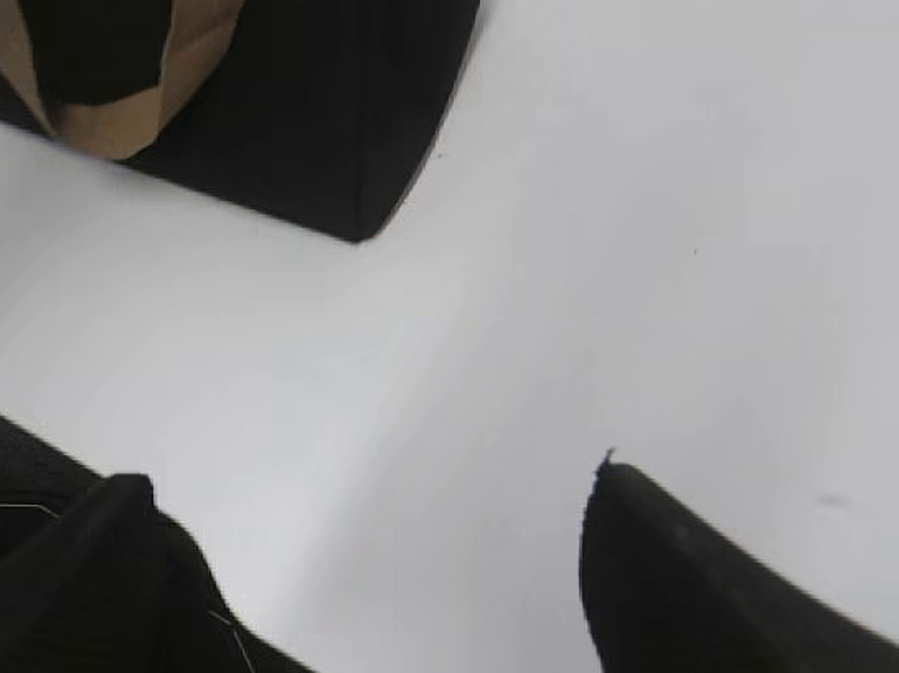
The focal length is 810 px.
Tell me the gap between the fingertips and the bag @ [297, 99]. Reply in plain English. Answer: Around 0.232m, I'd say.
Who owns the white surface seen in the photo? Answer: Can't tell from the photo.
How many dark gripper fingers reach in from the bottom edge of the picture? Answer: There are two dark gripper fingers.
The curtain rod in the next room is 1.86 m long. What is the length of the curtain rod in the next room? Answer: The curtain rod is 1.86 m long.
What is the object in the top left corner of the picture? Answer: It looks like a black bag with a flat tan handle.
